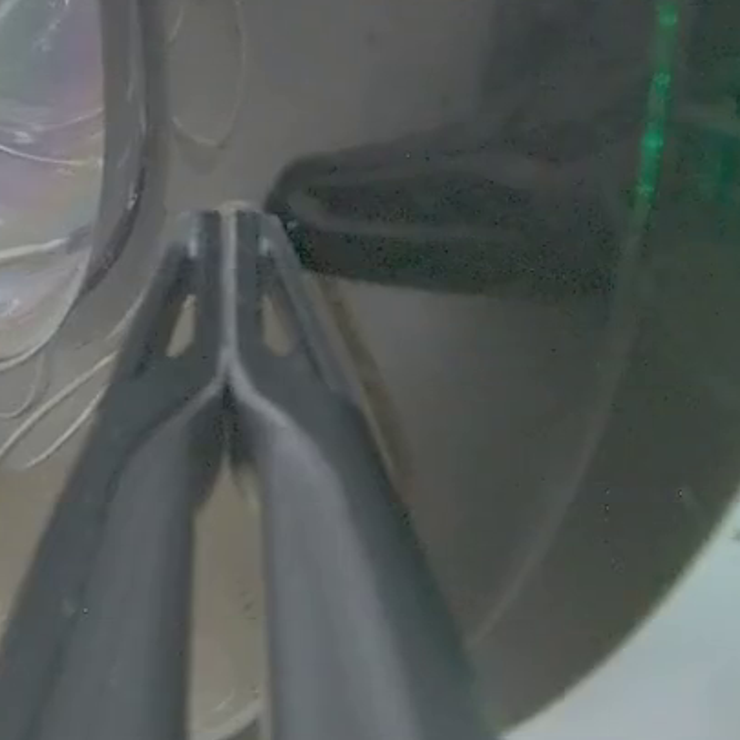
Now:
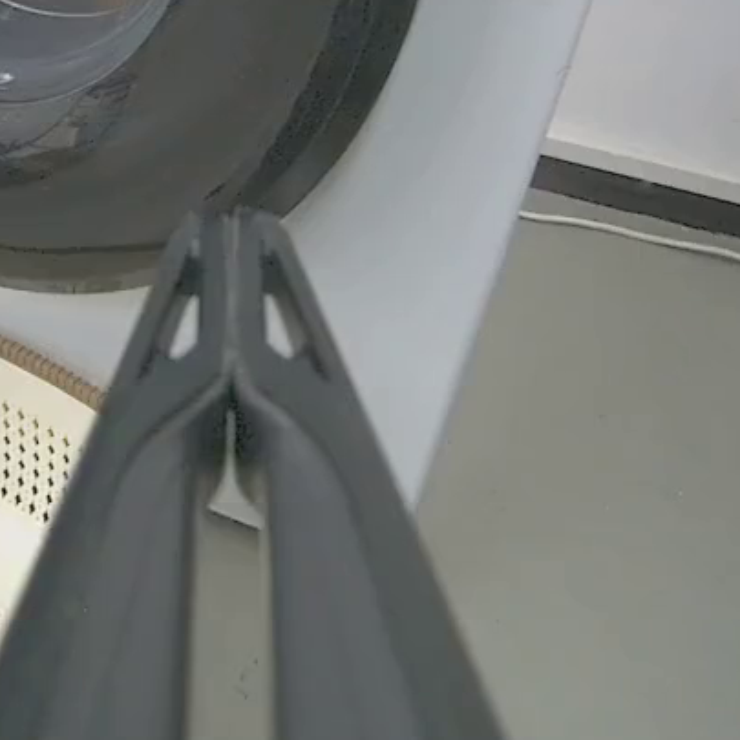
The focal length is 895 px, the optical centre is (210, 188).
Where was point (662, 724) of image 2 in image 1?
out of view
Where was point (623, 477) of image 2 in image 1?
out of view
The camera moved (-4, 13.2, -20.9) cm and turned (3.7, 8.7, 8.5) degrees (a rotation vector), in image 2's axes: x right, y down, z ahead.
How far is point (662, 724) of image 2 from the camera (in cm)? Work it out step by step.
Same point in image 1: out of view, so can't triangulate
Depth by eye ≈ 55.6 cm
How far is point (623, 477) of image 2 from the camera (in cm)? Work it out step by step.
Same point in image 1: out of view, so can't triangulate
Depth by eye ≈ 70.5 cm
